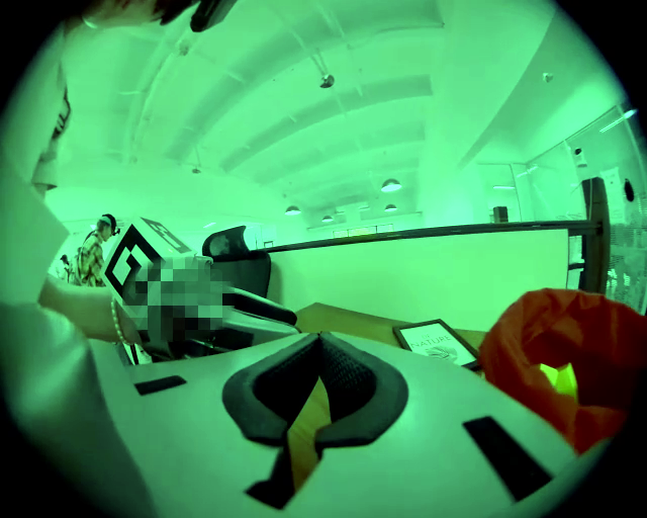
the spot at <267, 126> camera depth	8.7 feet
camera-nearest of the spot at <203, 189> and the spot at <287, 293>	The spot at <287, 293>
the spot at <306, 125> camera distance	9.0 feet
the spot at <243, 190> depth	14.7 feet
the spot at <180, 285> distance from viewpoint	0.3 feet
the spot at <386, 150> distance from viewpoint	11.1 feet
